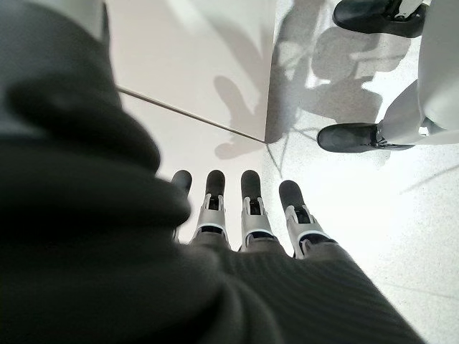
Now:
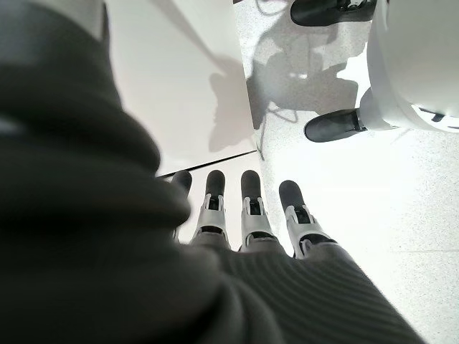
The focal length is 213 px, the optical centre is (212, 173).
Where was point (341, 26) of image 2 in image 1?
[383, 37]
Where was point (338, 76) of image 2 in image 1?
[366, 87]
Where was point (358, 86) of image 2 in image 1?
[385, 102]
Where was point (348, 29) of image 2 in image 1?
[389, 41]
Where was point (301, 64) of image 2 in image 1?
[331, 67]
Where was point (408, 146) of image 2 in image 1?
[421, 176]
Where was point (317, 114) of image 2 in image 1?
[335, 122]
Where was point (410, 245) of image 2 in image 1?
[397, 279]
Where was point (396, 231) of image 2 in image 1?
[387, 261]
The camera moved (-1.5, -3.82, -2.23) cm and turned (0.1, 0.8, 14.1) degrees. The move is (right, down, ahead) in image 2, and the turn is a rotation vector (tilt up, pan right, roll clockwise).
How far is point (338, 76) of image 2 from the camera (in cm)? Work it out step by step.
In image 1: (366, 87)
Lens distortion: small
With the camera's turn undone = (366, 87) rotated by (-0.1, -0.8, -14.1) degrees = (336, 54)
Shift in y = 54 - 76 = -22 px
Pixels from centre = 54 - 173 = -119 px
Depth = (focal length · move down - pixels from centre · move ahead) / shift = (213 · (-3.82) - (-119) · (-2.23)) / (-22) = (-813.66 - 265.37) / (-22) = -1079.03 / (-22) = 49.0 cm
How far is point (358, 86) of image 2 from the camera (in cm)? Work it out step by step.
In image 1: (385, 102)
Lens distortion: small
With the camera's turn undone = (385, 102) rotated by (-0.1, -0.8, -14.1) degrees = (358, 64)
Shift in y = 64 - 86 = -22 px
Pixels from centre = 64 - 173 = -109 px
Depth = (focal length · move down - pixels from centre · move ahead) / shift = (213 · (-3.82) - (-109) · (-2.23)) / (-22) = (-813.66 - 243.07) / (-22) = -1056.73 / (-22) = 48.0 cm
